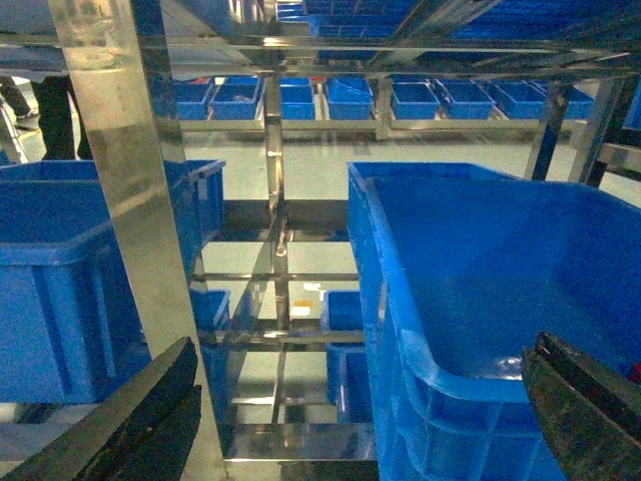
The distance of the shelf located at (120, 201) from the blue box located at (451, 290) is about 0.502 metres.
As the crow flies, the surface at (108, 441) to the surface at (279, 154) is 0.952 metres.
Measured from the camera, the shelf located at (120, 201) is 0.232 metres away.
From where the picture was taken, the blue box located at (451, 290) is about 0.620 metres away.
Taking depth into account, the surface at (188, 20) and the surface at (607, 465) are 0.403 metres apart.
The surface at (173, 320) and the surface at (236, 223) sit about 0.763 metres from each other.
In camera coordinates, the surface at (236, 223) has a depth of 1.022 metres.
